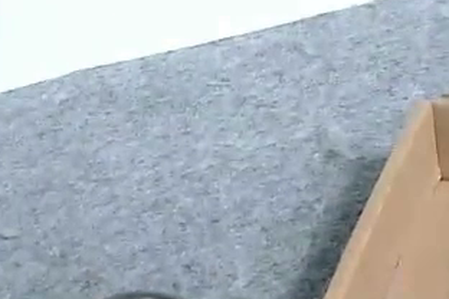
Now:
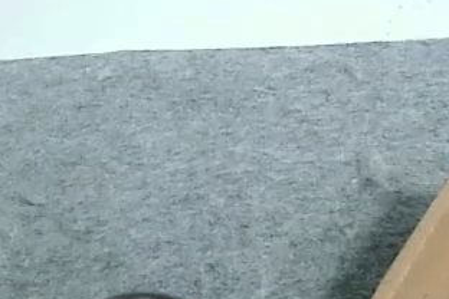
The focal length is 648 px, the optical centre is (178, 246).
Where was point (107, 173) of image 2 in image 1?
[76, 194]
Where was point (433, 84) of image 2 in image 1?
[383, 44]
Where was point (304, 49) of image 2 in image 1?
[252, 35]
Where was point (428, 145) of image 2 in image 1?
[385, 106]
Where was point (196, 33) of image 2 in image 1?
[144, 40]
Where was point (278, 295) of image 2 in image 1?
[256, 282]
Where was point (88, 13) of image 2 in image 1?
[35, 41]
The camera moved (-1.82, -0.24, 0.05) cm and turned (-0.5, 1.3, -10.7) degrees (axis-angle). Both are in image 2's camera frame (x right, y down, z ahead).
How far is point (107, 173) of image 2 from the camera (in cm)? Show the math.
In image 1: (76, 194)
Lens distortion: small
With the camera's turn undone = (76, 194) rotated by (0.5, -1.3, 10.7) degrees = (73, 169)
Shift in x = 73 - 107 = -34 px
Pixels from centre = 73 - 178 = -105 px
Depth = (focal length * move right - pixels from centre * move ahead) / shift = (648 * (-1.82) - (-105) * 0.05) / (-34) = (-1179.36 - (-5.25)) / (-34) = -1174.11 / (-34) = 34.5 cm
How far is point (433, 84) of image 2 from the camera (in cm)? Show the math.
In image 1: (383, 44)
Lens distortion: small
With the camera's turn undone = (383, 44) rotated by (0.5, -1.3, 10.7) degrees = (402, 79)
Shift in x = 402 - 433 = -31 px
Pixels from centre = 402 - 178 = 224 px
Depth = (focal length * move right - pixels from centre * move ahead) / shift = (648 * (-1.82) - 224 * 0.05) / (-31) = (-1179.36 - 11.2) / (-31) = -1190.56 / (-31) = 38.4 cm
